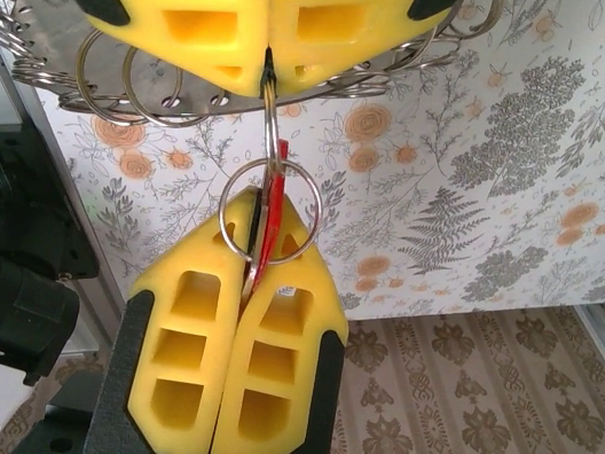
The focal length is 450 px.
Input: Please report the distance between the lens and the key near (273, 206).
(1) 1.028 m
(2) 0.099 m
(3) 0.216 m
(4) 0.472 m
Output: 2
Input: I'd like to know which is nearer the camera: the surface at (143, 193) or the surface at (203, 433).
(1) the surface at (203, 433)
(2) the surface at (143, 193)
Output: 1
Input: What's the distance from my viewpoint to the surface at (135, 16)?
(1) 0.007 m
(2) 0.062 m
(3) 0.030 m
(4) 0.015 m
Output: 2
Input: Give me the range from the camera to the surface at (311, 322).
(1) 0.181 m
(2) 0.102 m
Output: 2
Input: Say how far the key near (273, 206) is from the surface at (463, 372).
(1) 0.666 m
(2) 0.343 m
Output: 1
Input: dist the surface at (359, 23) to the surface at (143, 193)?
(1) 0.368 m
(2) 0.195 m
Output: 1
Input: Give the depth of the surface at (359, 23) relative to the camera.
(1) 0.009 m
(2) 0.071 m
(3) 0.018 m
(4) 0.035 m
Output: 2
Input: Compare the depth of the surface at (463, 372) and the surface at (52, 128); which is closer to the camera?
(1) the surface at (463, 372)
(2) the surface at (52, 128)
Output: 2
